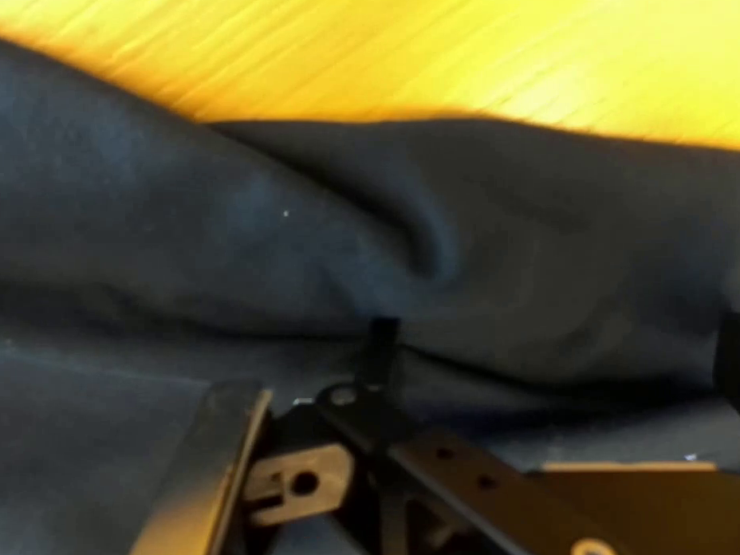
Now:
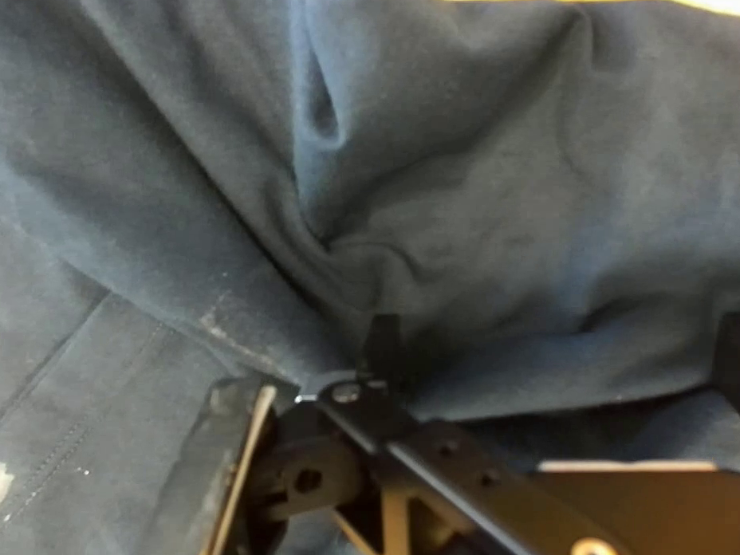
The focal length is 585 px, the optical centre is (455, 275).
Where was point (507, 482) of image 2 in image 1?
on the gripper
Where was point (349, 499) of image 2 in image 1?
on the gripper
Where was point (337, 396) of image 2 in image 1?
on the gripper
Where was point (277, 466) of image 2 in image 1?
on the gripper
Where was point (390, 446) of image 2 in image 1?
on the gripper
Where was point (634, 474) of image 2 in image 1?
on the gripper
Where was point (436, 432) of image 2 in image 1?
on the gripper
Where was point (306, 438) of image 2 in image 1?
on the gripper
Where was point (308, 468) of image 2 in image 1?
on the gripper
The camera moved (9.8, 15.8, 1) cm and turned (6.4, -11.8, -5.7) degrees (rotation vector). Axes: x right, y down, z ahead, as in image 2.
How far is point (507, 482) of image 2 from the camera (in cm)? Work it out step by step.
Same point in image 1: it moves with the camera, so can't triangulate
Depth by eye ≈ 8.4 cm
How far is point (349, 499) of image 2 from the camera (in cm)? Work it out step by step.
Same point in image 1: it moves with the camera, so can't triangulate
Depth by eye ≈ 11.5 cm
